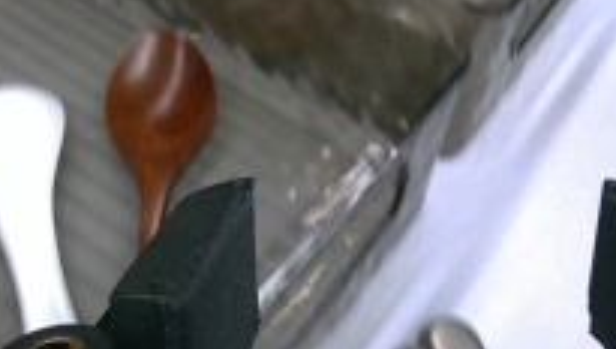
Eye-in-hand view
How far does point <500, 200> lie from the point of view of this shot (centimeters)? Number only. 25.3
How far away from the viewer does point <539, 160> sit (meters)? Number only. 0.265
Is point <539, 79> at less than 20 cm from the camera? No.
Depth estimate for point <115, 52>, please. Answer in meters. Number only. 0.292
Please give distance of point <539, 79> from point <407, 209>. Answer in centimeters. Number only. 11.7
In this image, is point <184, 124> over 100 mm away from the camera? Yes.
